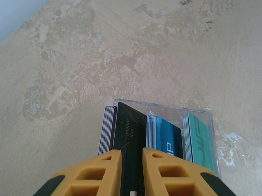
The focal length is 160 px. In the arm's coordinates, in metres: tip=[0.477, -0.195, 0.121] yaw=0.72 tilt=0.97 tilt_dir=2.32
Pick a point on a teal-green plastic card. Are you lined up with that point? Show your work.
Teal-green plastic card: at (200, 143)
Where the gripper would land if it went straight down: (133, 163)
Error right in the image ≈ 0.069 m
Error up in the image ≈ 0.023 m
Image right, in the arm's axes = (cos(yaw), sin(yaw)) = (cos(0.72), sin(0.72)) = (0.752, 0.659)
Image up, in the arm's axes = (-sin(yaw), cos(yaw)) = (-0.659, 0.752)
Move = error right × image right + error up × image up = 0.069 × (0.752, 0.659) + 0.023 × (-0.659, 0.752) = (0.037, 0.063) m
Target = tip + move = (0.477, -0.195) + (0.037, 0.063) = (0.514, -0.132) m
Length of the move = √(0.037² + 0.063²) = 0.073 m
Lined up (within 0.02 m)? 0.073 ≥ 0.02, so no
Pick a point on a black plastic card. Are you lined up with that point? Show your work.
Black plastic card: at (131, 136)
Where the gripper would land if it went straight down: (133, 163)
Error right in the image ≈ -0.001 m
Error up in the image ≈ 0.023 m
Image right, in the arm's axes = (cos(yaw), sin(yaw)) = (cos(0.72), sin(0.72)) = (0.752, 0.659)
Image up, in the arm's axes = (-sin(yaw), cos(yaw)) = (-0.659, 0.752)
Move = error right × image right + error up × image up = -0.001 × (0.752, 0.659) + 0.023 × (-0.659, 0.752) = (-0.016, 0.017) m
Target = tip + move = (0.477, -0.195) + (-0.016, 0.017) = (0.461, -0.178) m
Length of the move = √((-0.016)² + 0.017²) = 0.023 m
Lined up (within 0.02 m)? 0.023 ≥ 0.02, so no
